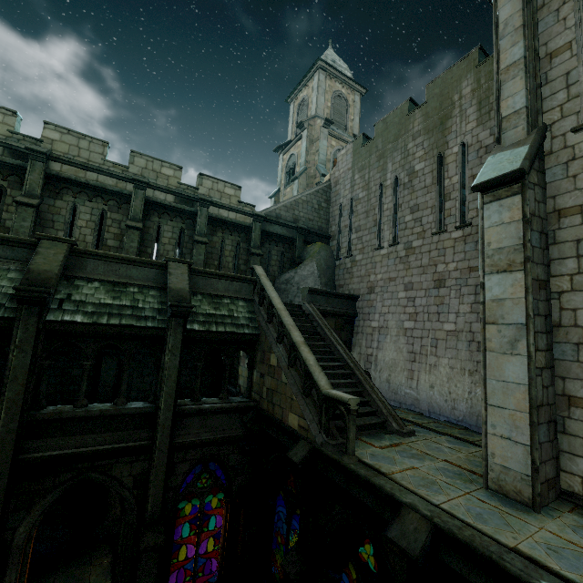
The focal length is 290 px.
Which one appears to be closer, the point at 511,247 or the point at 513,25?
the point at 511,247

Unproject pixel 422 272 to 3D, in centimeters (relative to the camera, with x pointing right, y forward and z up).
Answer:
(548, 1222, 78)

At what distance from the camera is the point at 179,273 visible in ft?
33.2

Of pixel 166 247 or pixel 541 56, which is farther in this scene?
pixel 166 247

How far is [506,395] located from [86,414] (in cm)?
1003

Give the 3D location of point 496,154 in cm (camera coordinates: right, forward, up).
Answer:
(461, 658, 309)

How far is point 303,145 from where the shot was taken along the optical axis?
24375 mm

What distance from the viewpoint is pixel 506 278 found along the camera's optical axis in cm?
573

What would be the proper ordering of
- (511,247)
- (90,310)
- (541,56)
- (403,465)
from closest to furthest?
(511,247)
(403,465)
(541,56)
(90,310)

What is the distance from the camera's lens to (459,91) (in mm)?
12070

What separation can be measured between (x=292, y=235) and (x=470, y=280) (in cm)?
956

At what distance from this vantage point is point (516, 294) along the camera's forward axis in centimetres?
554

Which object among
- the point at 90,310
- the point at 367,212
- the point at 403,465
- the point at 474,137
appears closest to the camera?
the point at 403,465

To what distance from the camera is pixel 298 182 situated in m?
23.3

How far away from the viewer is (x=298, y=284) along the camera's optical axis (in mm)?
15977

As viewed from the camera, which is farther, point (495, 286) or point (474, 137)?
point (474, 137)

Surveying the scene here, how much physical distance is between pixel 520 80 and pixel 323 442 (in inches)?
371

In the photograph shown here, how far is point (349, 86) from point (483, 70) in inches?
743

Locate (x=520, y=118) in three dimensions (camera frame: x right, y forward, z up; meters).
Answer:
(5.01, 6.37, 3.77)

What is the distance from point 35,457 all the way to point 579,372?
12073mm

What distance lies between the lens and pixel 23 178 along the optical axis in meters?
11.1

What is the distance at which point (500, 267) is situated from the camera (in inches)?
230

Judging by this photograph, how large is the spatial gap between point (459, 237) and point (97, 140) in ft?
50.2
